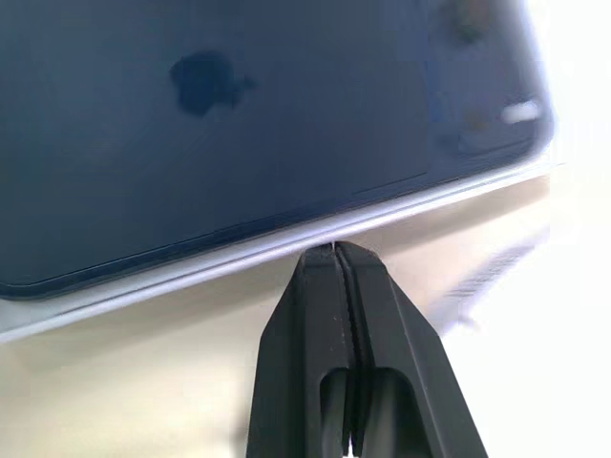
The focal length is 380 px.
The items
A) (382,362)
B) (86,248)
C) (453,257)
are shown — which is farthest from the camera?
(453,257)

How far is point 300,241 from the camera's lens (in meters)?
0.10

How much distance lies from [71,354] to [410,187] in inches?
4.47

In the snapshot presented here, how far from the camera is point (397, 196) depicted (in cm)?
12.1

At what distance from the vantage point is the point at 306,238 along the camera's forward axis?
0.348 ft

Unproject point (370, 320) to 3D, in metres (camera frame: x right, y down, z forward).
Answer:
(0.012, 0.016, 0.064)

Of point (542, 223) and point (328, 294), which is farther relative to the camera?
point (542, 223)

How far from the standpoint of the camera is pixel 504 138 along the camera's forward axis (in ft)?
0.44

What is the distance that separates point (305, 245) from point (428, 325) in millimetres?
45

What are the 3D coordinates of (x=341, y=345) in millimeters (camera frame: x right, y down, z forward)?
(7, 19, 61)

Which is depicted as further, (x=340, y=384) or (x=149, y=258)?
(x=149, y=258)

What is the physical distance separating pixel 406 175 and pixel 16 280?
0.378 feet

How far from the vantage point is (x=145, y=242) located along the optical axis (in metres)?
0.10

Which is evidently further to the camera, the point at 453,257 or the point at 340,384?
the point at 453,257

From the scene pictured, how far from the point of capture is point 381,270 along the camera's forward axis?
0.08 m

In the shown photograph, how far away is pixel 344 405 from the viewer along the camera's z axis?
0.06 m

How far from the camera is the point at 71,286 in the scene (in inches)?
3.92

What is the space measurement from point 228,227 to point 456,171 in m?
0.08

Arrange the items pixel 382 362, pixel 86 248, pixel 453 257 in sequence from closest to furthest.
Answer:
pixel 382 362
pixel 86 248
pixel 453 257

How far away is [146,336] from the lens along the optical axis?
106 millimetres

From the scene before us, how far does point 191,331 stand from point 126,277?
23 mm

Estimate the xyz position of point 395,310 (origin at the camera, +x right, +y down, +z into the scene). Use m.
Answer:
(0.017, 0.015, 0.067)

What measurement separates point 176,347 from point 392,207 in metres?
0.08
